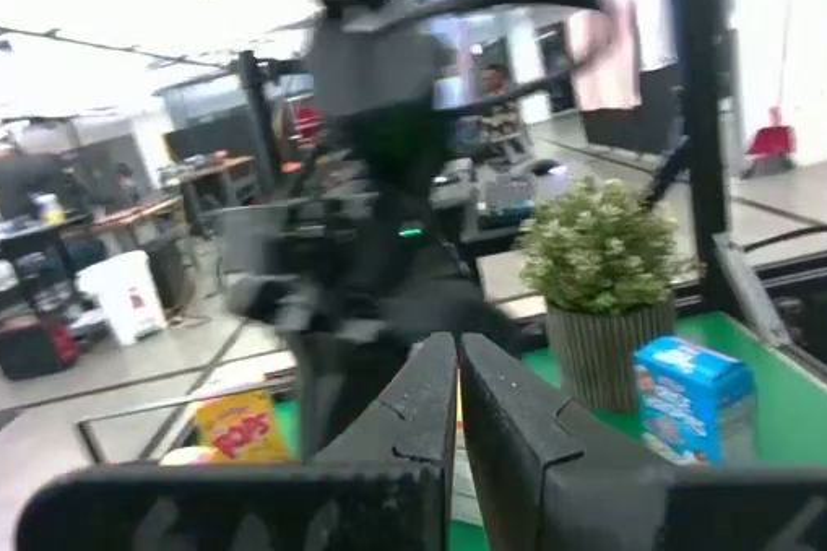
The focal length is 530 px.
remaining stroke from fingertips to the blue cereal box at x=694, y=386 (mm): 226
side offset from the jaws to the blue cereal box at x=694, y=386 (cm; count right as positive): 19
